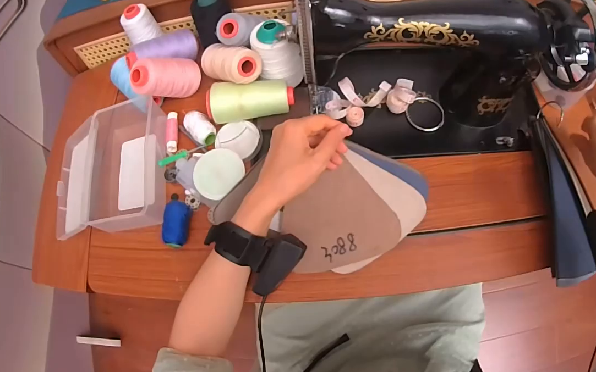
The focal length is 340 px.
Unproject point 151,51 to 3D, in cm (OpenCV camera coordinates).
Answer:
(-21.0, -18.6, 41.9)

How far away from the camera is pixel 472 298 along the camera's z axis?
548 millimetres

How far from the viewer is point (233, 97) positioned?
407mm

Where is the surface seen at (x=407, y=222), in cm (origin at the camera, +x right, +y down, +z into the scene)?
(12.3, 4.2, 36.7)

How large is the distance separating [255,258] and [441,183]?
0.773ft

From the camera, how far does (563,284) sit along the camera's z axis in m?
0.297

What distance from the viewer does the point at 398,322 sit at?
0.575 metres

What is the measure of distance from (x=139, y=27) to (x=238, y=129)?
0.746ft

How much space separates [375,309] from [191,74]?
51.3cm

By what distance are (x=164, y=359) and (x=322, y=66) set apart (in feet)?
1.187

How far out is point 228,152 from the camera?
40.7 cm

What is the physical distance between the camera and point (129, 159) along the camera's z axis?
45.1cm

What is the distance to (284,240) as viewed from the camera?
1.093 feet

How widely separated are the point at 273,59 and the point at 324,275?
26.7 cm

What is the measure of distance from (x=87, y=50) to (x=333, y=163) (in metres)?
0.530

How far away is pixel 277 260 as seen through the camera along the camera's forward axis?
1.104 feet

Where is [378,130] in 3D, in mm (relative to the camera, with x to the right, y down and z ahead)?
(119, -83, 487)

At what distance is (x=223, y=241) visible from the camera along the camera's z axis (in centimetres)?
32.2

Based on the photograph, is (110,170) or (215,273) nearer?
(215,273)
